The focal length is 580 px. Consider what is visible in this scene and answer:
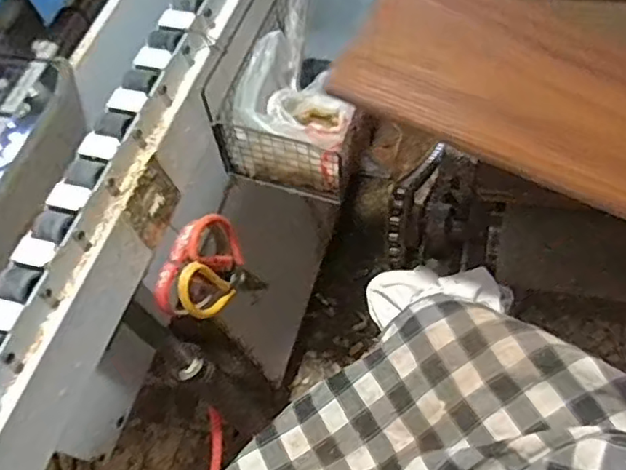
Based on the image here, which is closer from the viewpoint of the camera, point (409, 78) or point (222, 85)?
point (409, 78)

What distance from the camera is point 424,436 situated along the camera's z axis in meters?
0.543

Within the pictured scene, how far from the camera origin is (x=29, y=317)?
17.55 inches

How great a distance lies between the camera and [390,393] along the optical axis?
1.887ft

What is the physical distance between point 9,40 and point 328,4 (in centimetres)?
32.7

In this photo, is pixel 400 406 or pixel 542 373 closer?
pixel 542 373

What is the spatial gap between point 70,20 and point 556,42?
0.443 meters

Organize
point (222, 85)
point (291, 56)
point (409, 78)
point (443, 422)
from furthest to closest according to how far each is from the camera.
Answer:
point (291, 56) > point (222, 85) > point (443, 422) > point (409, 78)

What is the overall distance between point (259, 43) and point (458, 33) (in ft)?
0.774

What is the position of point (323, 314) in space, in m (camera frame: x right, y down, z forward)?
(0.033, 0.194, 1.390)

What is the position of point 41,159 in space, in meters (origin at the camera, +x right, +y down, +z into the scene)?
(-0.228, -0.062, 0.551)

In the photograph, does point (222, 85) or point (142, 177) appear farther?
point (222, 85)

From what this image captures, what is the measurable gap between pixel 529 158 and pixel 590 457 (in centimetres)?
24.5

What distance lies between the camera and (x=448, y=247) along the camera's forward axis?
71.1cm

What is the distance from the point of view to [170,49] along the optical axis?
1.814 feet

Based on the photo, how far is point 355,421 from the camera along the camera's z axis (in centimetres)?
58.8

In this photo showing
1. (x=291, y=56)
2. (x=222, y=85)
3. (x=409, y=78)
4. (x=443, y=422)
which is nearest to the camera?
(x=409, y=78)

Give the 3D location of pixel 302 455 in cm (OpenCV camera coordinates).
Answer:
(-0.8, 22.5, 58.5)

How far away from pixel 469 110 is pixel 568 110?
92 mm

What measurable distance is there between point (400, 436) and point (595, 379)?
0.643 ft

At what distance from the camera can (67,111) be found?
0.570 metres

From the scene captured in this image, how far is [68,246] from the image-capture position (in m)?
0.467

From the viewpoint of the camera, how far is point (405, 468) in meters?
0.526
